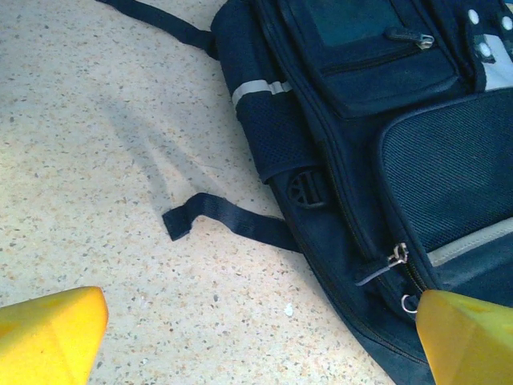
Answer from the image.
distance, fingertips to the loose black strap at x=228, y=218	176 millimeters
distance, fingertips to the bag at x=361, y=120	196 millimeters
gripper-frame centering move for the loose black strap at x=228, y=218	28 millimeters to the left; 69 millimeters down
